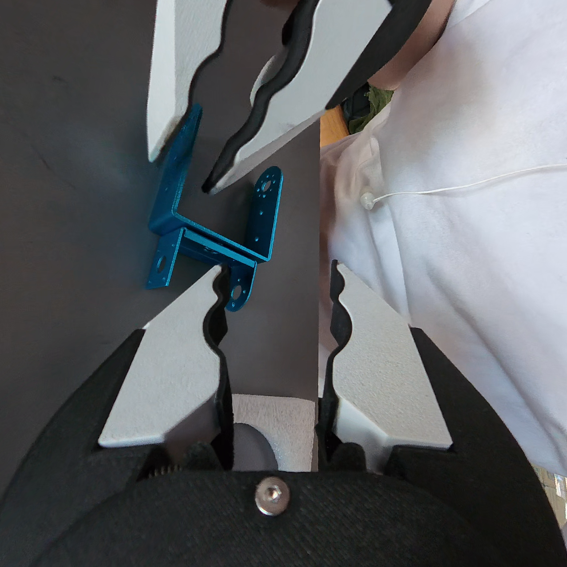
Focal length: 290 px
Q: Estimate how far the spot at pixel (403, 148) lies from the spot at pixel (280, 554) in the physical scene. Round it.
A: ~25 cm
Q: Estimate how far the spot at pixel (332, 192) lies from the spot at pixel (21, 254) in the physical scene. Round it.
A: ~22 cm
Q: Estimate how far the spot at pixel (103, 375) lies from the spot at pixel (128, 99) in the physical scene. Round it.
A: ~13 cm
